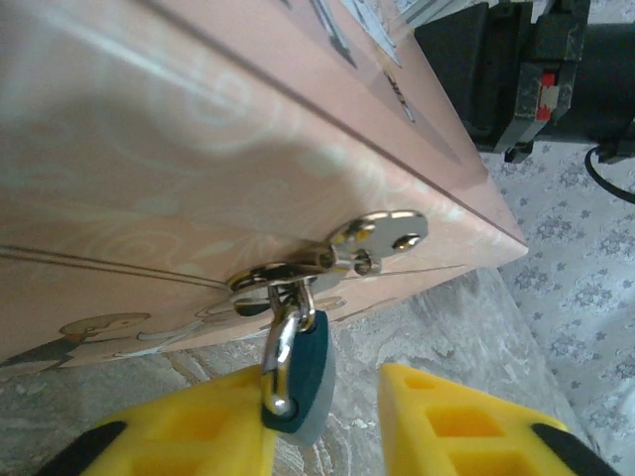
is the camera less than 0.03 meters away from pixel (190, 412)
No.
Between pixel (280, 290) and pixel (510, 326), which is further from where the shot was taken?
Pixel (510, 326).
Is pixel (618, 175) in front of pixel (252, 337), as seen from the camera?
No.
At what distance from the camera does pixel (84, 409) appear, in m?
Roughly 0.085 meters.
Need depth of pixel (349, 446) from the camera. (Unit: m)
Roughly 0.147 meters.
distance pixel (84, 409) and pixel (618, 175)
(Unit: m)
Roughly 0.693 meters.
